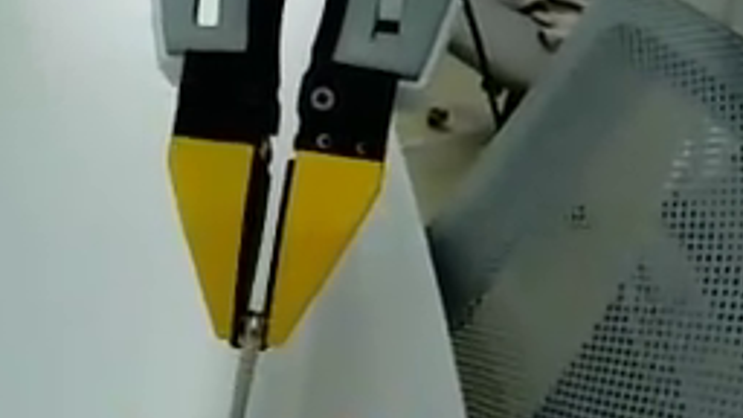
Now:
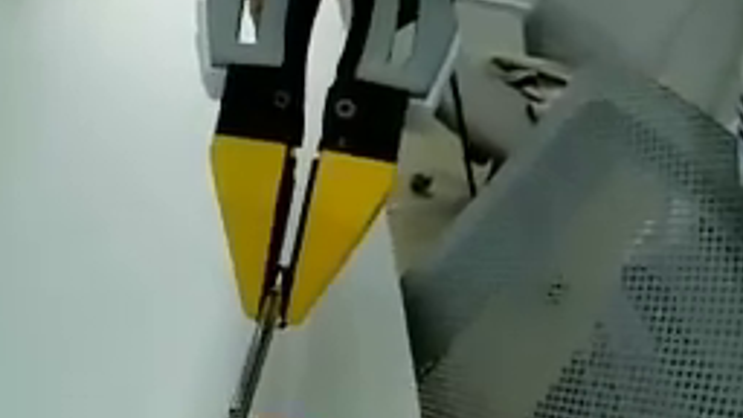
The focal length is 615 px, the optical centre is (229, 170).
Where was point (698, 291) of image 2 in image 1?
[742, 226]
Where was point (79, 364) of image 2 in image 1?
[92, 353]
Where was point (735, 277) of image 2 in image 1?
out of view
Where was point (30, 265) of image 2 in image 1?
[34, 251]
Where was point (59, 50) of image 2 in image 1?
[51, 21]
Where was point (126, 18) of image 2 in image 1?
out of view
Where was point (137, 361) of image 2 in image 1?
[153, 343]
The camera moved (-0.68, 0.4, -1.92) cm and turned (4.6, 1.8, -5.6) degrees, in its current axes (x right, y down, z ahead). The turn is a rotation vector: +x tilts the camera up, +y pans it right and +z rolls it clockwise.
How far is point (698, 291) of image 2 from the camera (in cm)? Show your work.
In image 1: (742, 226)
Lens distortion: too large to triangulate
Estimated depth ~ 18.7 cm
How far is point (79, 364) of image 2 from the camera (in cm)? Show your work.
In image 1: (92, 353)
Lens distortion: too large to triangulate
Estimated depth ~ 24.8 cm
